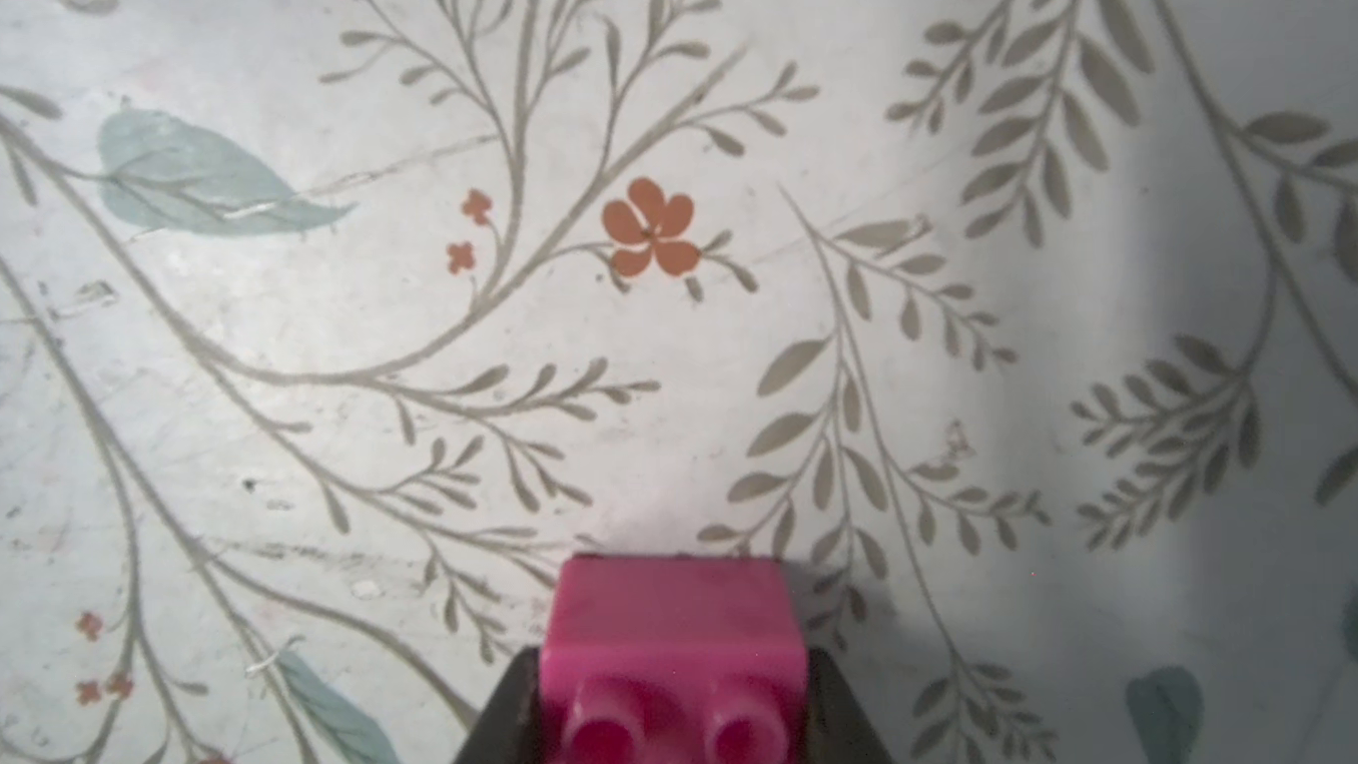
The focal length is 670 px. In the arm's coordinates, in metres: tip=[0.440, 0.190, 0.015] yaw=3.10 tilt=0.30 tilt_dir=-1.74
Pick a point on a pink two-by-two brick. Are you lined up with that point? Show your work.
Pink two-by-two brick: at (674, 716)
Where the gripper would land: (682, 692)
Offset right in the image ≈ -0.002 m
Offset up in the image ≈ 0.007 m, ignoring height (the point only appears below the landing spot because of the viewpoint)
Image right, in the arm's axes = (cos(yaw), sin(yaw)) = (cos(3.10), sin(3.10)) = (-0.999, 0.042)
Image up, in the arm's axes = (-sin(yaw), cos(yaw)) = (-0.042, -0.999)
Move = offset right × image right + offset up × image up = -0.002 × (-0.999, 0.042) + 0.007 × (-0.042, -0.999) = (0.002, -0.007) m
Goal = tip + move = (0.440, 0.190) + (0.002, -0.007) = (0.442, 0.183) m
Length of the move = √(0.002² + (-0.007)²) = 0.007 m
Lined up (within 0.02 m)? 0.007 < 0.02, so yes
